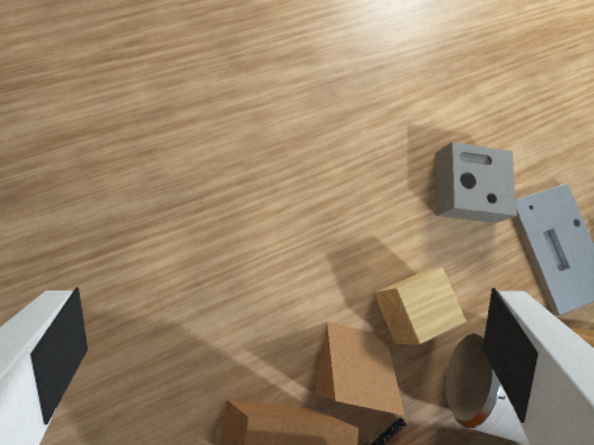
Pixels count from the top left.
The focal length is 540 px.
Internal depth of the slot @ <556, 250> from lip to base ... 0.7 cm
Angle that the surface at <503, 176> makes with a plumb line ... 90 degrees
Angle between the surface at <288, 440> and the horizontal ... 0 degrees
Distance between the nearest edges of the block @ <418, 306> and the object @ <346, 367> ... 0.4 cm
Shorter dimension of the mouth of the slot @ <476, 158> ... 1.0 cm
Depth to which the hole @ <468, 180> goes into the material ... 1.1 cm
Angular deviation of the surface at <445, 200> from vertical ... 0 degrees
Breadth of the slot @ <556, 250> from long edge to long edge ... 1.4 cm
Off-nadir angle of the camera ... 19 degrees
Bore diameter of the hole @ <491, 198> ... 1.0 cm
